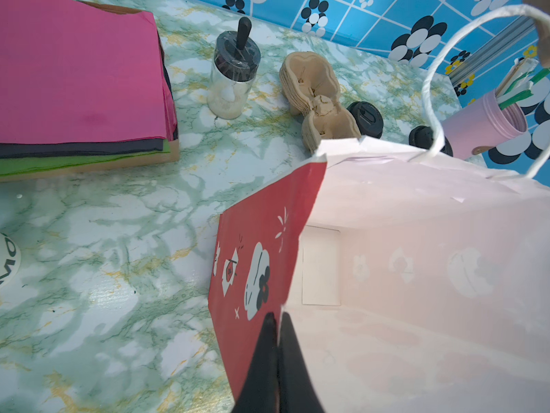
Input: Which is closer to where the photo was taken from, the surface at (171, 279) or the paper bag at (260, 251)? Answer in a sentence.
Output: In the comparison between the surface at (171, 279) and the paper bag at (260, 251), the closer to the camera is the paper bag at (260, 251).
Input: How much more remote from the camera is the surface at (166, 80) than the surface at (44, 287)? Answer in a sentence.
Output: The surface at (166, 80) is more remote from the camera than the surface at (44, 287) by 0.081m.
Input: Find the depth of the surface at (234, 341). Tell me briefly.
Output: The surface at (234, 341) lies at roughly 0.137m from the camera.
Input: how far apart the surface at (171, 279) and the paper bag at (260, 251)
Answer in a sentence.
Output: A straight line from the surface at (171, 279) to the paper bag at (260, 251) would be 0.227m long.
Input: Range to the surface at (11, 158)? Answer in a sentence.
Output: From where the picture was taken, the surface at (11, 158) is about 0.224m away.
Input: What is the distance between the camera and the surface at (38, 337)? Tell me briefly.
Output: The surface at (38, 337) sits 0.248m from the camera.
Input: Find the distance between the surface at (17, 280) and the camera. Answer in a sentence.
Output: Seen from the camera, the surface at (17, 280) lies at a depth of 0.251m.
